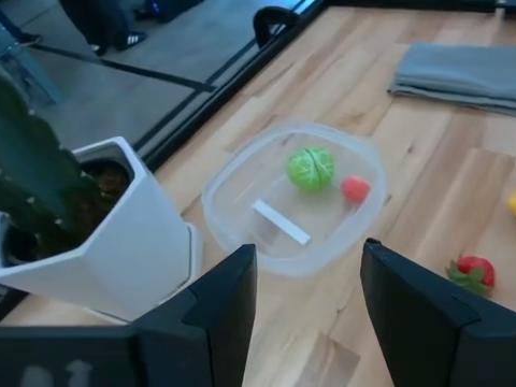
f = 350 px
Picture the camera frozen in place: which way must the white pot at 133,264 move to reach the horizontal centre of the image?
Right
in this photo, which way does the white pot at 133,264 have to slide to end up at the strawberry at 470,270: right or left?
Right
